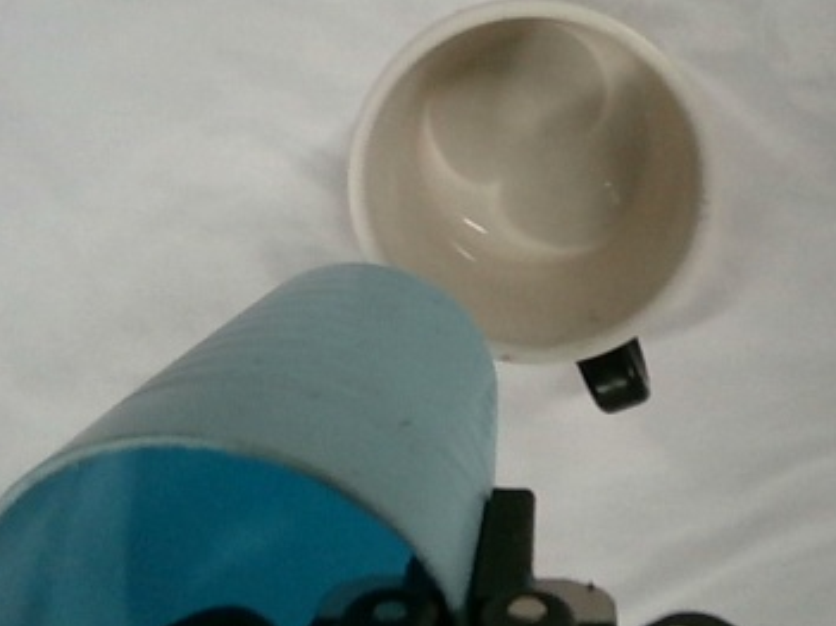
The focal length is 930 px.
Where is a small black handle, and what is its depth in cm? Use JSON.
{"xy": [618, 372], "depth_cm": 26.3}
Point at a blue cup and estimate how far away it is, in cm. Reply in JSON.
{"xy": [306, 455], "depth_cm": 12.2}
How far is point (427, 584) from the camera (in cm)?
12.7
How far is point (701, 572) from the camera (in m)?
0.35
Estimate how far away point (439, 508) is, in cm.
13.5
